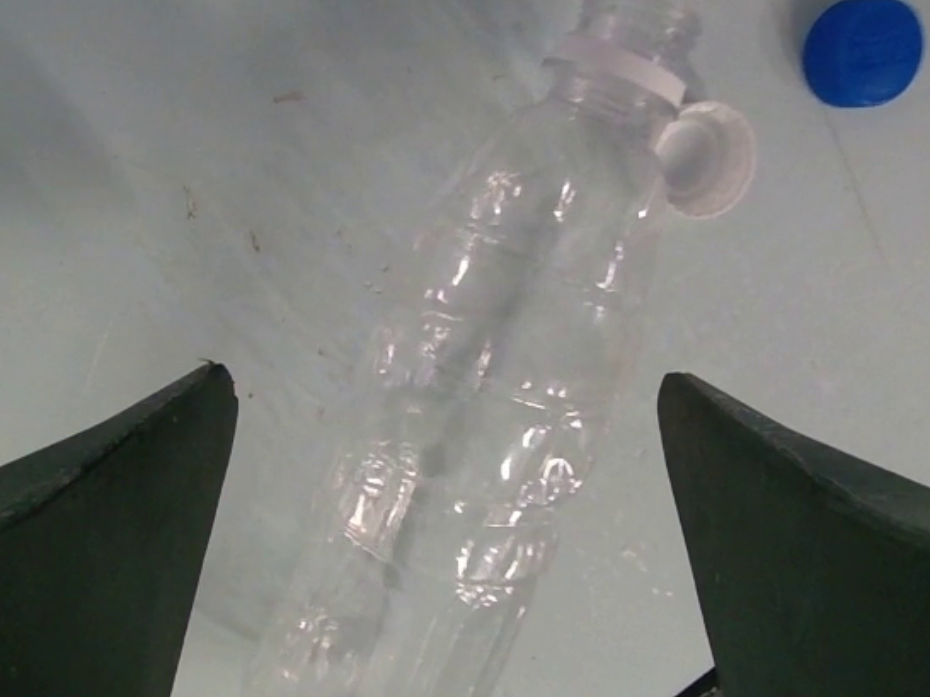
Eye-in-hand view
With respect to the gripper tips, the lateral displacement of the blue cap is 115 mm to the right.
